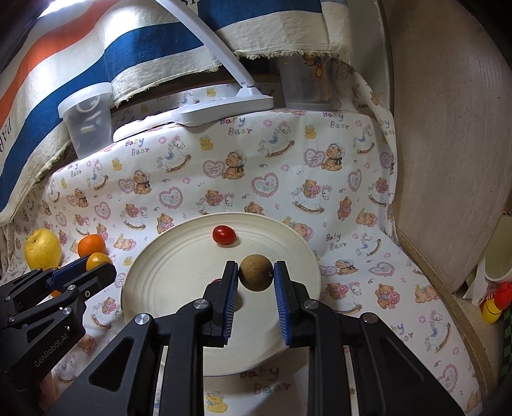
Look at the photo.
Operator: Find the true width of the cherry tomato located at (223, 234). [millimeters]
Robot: 29 mm
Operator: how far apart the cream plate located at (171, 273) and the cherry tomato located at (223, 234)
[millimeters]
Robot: 77 mm
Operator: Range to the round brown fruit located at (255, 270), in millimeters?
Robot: 116 mm
